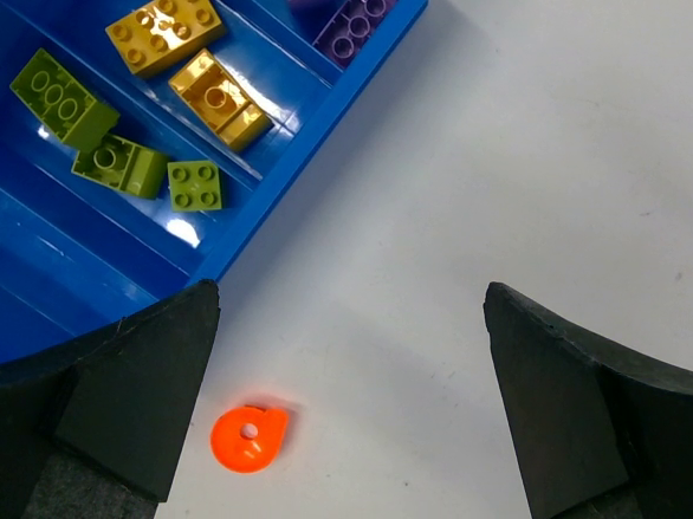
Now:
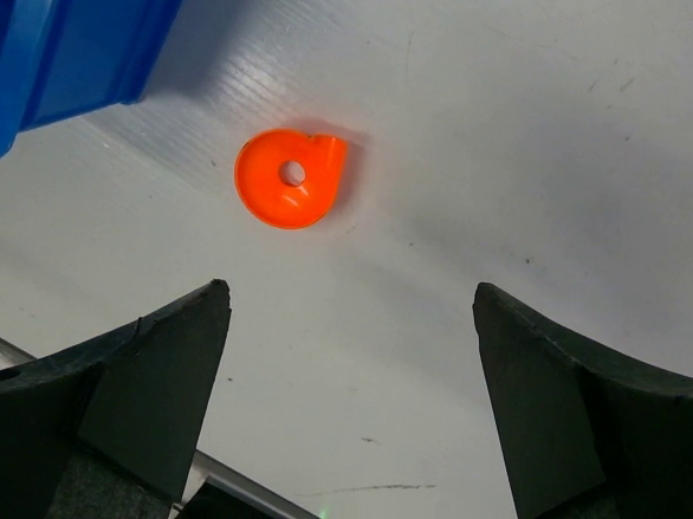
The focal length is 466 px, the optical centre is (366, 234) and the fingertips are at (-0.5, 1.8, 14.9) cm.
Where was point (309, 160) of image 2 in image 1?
[262, 423]
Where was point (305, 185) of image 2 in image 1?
[258, 440]
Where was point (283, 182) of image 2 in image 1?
[243, 438]
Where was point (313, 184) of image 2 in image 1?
[264, 439]
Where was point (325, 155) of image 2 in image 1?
[274, 422]
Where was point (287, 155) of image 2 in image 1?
[247, 421]
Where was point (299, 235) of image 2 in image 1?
[254, 476]
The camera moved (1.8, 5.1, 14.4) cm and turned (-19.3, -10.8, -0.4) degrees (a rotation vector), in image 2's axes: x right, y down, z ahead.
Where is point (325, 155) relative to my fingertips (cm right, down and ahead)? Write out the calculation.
Same point in image 1: (274, 422)
Lens distortion: small
Corrected for the turn = (274, 422) rotated by (19.3, 10.8, 0.4) degrees = (366, 253)
Parallax in y = 253 - 155 = 98 px
Pixels from centre = 253 - 234 = 19 px
Depth = (focal length · move down - pixels from centre · move ahead) / parallax = (466 · 5.1 - 19 · 14.4) / 98 = (2376.6 - 273.6) / 98 = 2103 / 98 = 21.5 cm
Right of the camera = (x - centre x) · depth / focal length = (325 - 366) · 21.5 / 466 = -1.9 cm
Down from the camera = (y - centre y) · depth / focal length = (155 - 234) · 21.5 / 466 = -3.6 cm
From the fingertips = (right, down, depth) - fingertips = (-1.9, -3.6, 21.5) - (-0.5, 1.8, 14.9) = (-1.4, -5.4, 6.6) cm
Between the fingers? no
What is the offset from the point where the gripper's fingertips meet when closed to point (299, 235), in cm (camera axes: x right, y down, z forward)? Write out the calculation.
Same point in image 1: (254, 476)
Lens distortion: small
Corrected for the turn = (254, 476) rotated by (19.3, 10.8, 0.4) degrees = (350, 297)
Parallax in y = 297 - 235 = 62 px
Pixels from centre = 297 - 234 = 63 px
Depth = (focal length · move down - pixels from centre · move ahead) / parallax = (466 · 5.1 - 63 · 14.4) / 62 = (2376.6 - 907.2) / 62 = 1469.4 / 62 = 23.7 cm
Right of the camera = (x - centre x) · depth / focal length = (299 - 366) · 23.7 / 466 = -3.4 cm
Down from the camera = (y - centre y) · depth / focal length = (235 - 234) · 23.7 / 466 = 0.1 cm
From the fingertips = (right, down, depth) - fingertips = (-3.4, 0.1, 23.7) - (-0.5, 1.8, 14.9) = (-2.9, -1.7, 8.8) cm
Between the fingers? no
